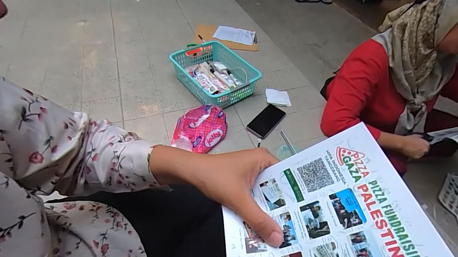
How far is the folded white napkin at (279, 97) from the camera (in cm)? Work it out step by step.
Edges: (265, 96), (290, 100)
Actual size ≈ 10.0 cm
Size in the image = √((290 - 265)² + (100 - 96)²) = 25 px
Focal length ≈ 220 px
Distance = focal length × actual size / size in the image = 220 × 10.0 / 25 = 88.0 cm
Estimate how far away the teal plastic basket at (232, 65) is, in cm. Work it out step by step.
Edges: (181, 49), (246, 97)
Actual size ≈ 31.7 cm
Size in the image = √((246 - 181)² + (97 - 49)²) = 81 px
Distance = focal length × actual size / size in the image = 220 × 31.7 / 81 = 86.1 cm
